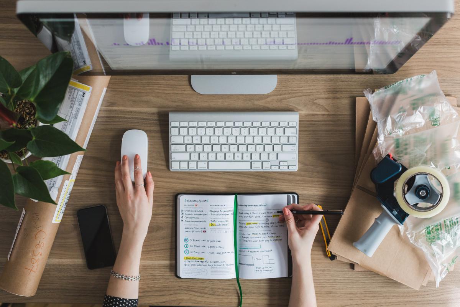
Q1. Planning a pinch grasp on the open notebook: how wide is it? Tell me briefly.
A1. That'd be about 24.3 cm.

Q2. Give me the longest visible dimension of the monitor stand. Tell me briefly.
A2. 18.4 cm end to end.

Q3. what depth is the white wireless keyboard at <234, 141> at
Tell me briefly.
A3. It's roughly 84.5 cm from the lens.

Q4. Figure out the length of the handwritten notebook page at <262, 236>. Tell me briefly.
A4. About 18.3 cm.

